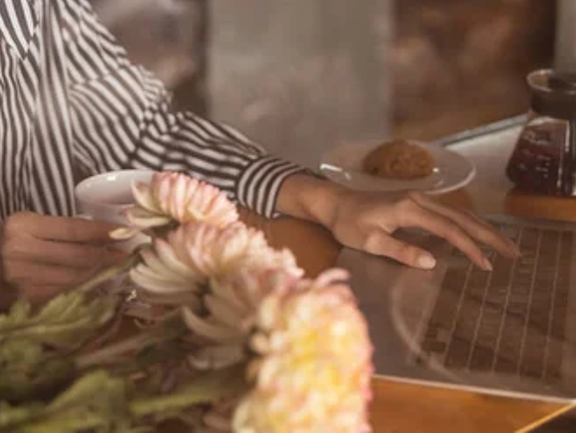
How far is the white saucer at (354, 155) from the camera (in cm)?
135.2
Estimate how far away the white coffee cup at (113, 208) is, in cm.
111.6
